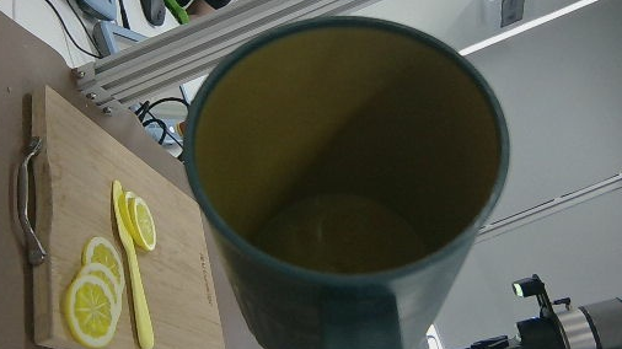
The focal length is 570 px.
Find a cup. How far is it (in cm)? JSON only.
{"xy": [346, 156], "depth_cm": 18.9}
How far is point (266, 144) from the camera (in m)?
0.173
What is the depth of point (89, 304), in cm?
45.2
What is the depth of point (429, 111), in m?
0.159
